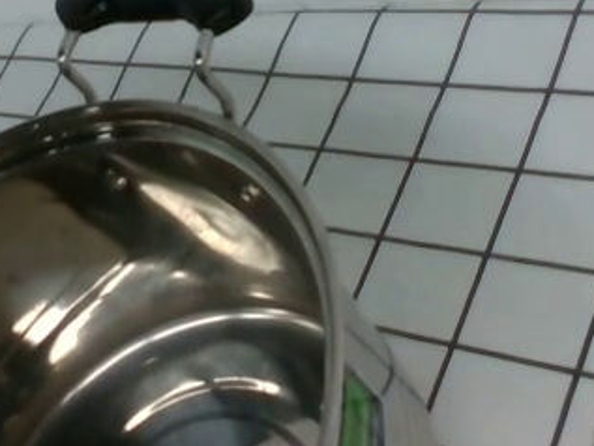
closest to lens, the spot at (283,201) or the spot at (257,4) - The spot at (283,201).
the spot at (158,259) distance from viewpoint - 17.3 inches.
the spot at (516,152) z distance from camera - 18.7 inches.
the spot at (137,94) minus the spot at (478,128) depth - 3.4 inches.
the spot at (240,255) distance from lens - 16.8 inches.
dist the spot at (478,128) to the spot at (516,152) - 0.9 inches.
